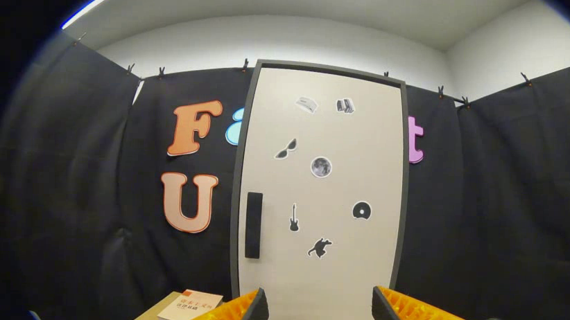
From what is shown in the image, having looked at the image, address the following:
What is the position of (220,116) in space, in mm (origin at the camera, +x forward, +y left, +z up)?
(1070, 315, 254)

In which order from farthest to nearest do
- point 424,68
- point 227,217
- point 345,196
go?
1. point 424,68
2. point 227,217
3. point 345,196

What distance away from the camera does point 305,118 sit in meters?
0.47

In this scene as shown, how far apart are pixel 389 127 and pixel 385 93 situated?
0.341ft

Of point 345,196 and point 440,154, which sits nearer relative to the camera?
point 345,196

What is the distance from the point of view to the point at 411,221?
91.3 cm

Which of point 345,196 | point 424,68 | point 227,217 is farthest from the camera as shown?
point 424,68

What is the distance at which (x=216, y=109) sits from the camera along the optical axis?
3.542 ft

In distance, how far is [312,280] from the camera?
15.93 inches

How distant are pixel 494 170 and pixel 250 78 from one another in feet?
4.32

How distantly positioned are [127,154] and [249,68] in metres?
0.84

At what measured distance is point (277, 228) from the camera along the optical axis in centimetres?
42.4

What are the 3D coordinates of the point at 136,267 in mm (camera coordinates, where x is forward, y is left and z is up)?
(884, 824, -584)

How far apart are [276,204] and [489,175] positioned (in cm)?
102.0

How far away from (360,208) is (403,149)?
18.7 centimetres

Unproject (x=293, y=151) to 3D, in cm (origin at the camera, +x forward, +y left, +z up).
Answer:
(45.7, -1.7, 2.0)

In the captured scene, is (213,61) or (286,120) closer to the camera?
(286,120)

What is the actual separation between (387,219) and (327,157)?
0.20 m

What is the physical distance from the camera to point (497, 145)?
720 mm

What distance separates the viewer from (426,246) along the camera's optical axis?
87.6 centimetres

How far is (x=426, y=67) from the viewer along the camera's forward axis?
1.25m

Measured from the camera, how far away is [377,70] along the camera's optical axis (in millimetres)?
1247
